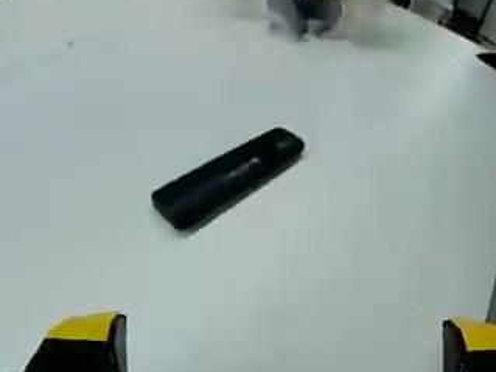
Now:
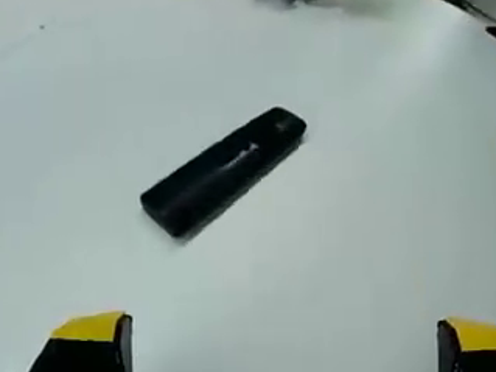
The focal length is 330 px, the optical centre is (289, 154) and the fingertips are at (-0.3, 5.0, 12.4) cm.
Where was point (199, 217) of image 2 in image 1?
[200, 217]
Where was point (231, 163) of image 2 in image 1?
[233, 173]
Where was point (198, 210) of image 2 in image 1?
[199, 213]
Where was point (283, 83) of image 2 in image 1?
[288, 108]
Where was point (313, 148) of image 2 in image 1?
[313, 164]
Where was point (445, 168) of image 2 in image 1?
[437, 188]
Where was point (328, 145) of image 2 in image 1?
[328, 162]
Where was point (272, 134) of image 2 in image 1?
[273, 151]
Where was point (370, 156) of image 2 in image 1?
[366, 174]
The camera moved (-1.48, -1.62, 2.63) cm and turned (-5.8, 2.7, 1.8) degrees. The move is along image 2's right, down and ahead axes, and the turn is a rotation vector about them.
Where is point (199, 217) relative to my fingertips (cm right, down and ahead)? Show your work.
Same point in image 1: (200, 217)
Lens distortion: small
Without the rotation = (200, 217) rotated by (5.8, -2.7, -1.8) degrees = (186, 187)
Parallax in y = 187 - 217 = -30 px
Pixels from centre = 187 - 154 = 33 px
Depth = (focal length × move down - pixels from centre × move ahead) / parallax = (330 × (-1.62) - 33 × 2.63) / (-30) = (-534.6 - 86.79) / (-30) = -621.39 / (-30) = 20.7 cm
Right of the camera ≈ -5.9 cm
Down from the camera ≈ 4.1 cm
Offset = (right, down, depth) - fingertips = (-5.9, 4.1, 20.7) - (-0.3, 5.0, 12.4) = (-5.6, -0.9, 8.3) cm
Between the fingers? no
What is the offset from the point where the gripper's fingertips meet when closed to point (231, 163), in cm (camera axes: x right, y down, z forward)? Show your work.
Same point in image 1: (233, 173)
Lens distortion: small
Without the rotation = (233, 173) rotated by (5.8, -2.7, -1.8) degrees = (217, 142)
Parallax in y = 142 - 163 = -21 px
Pixels from centre = 142 - 154 = -12 px
Depth = (focal length × move down - pixels from centre × move ahead) / parallax = (330 × (-1.62) - (-12) × 2.63) / (-21) = (-534.6 - (-31.56)) / (-21) = -503.04 / (-21) = 24.0 cm
Right of the camera = (x - centre x) × depth / focal length = (231 - 289) × 24.0 / 330 = -4.2 cm
Down from the camera = (y - centre y) × depth / focal length = (163 - 154) × 24.0 / 330 = 0.7 cm
Offset = (right, down, depth) - fingertips = (-4.2, 0.7, 24.0) - (-0.3, 5.0, 12.4) = (-3.9, -4.3, 11.6) cm
Between the fingers? no
